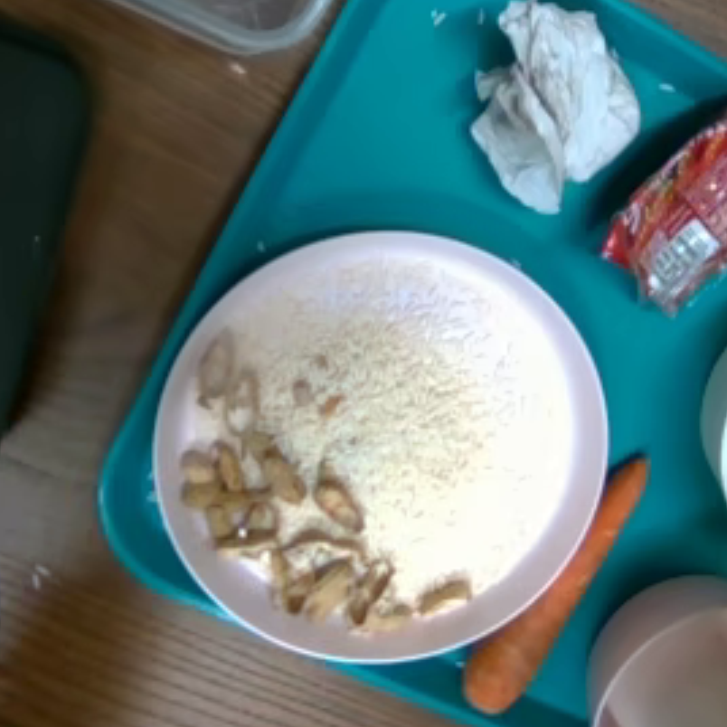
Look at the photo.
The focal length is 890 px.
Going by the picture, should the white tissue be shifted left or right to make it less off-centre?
Left
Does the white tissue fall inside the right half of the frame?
Yes
